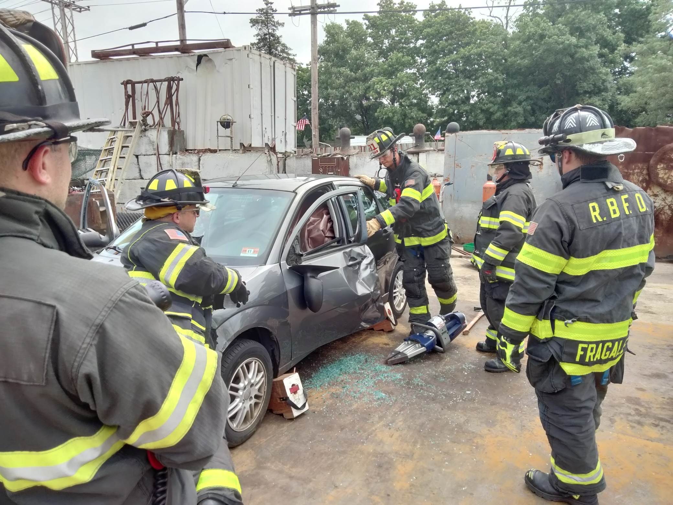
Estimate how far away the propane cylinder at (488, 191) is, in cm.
857.8
